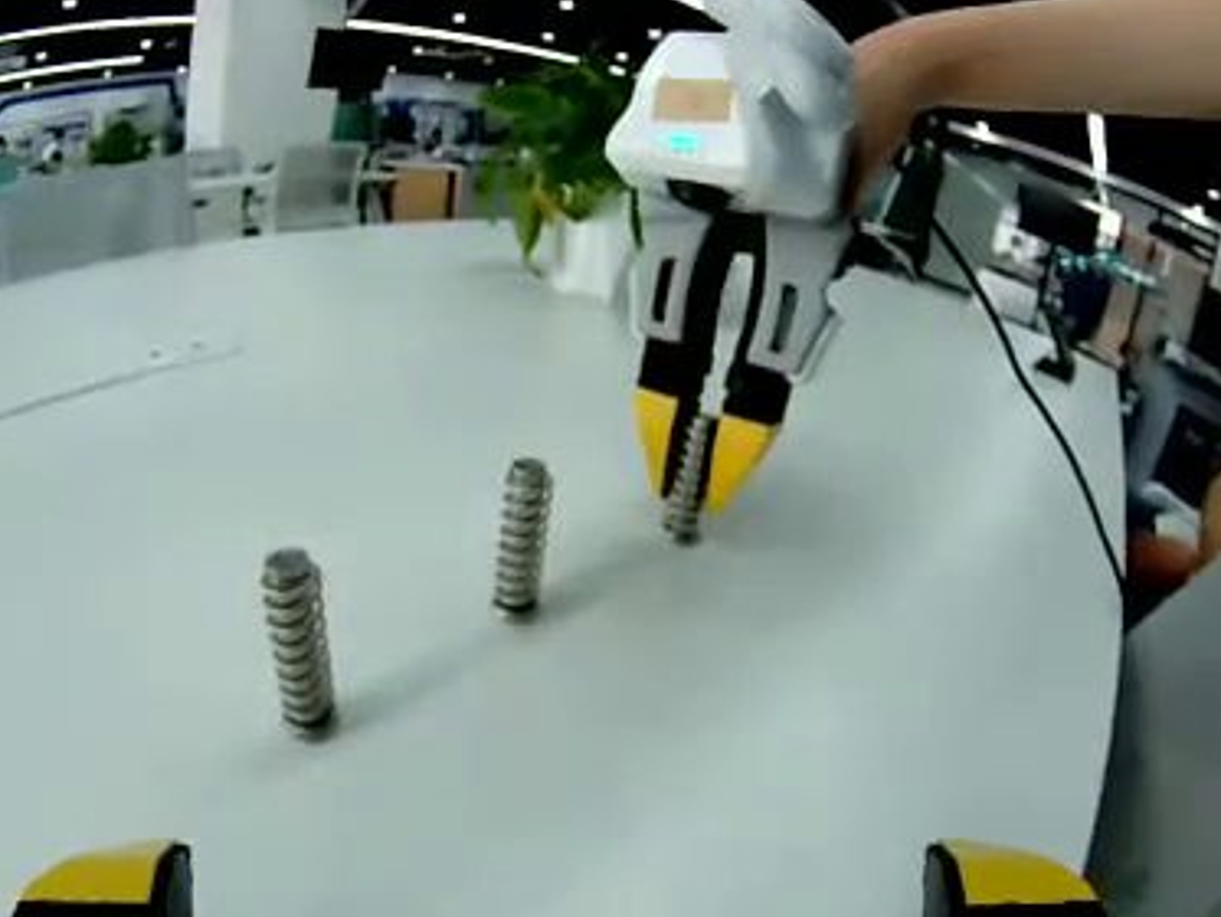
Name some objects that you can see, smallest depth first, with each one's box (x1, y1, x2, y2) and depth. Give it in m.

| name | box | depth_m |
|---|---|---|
| green potted plant | [481, 62, 642, 298] | 0.645 |
| green potted plant | [88, 118, 151, 167] | 2.292 |
| gray mesh chair | [265, 144, 367, 233] | 2.717 |
| black computer monitor | [308, 26, 393, 102] | 2.979 |
| black computer monitor | [1018, 183, 1103, 255] | 3.272 |

